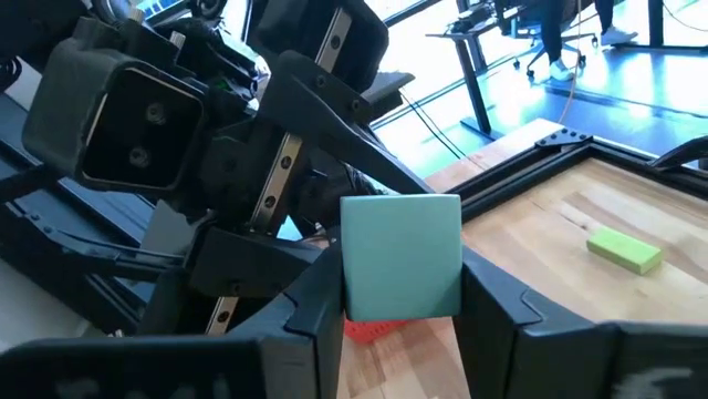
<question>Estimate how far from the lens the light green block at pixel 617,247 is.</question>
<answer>around 0.388 m</answer>
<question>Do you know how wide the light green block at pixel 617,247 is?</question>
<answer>around 0.034 m</answer>
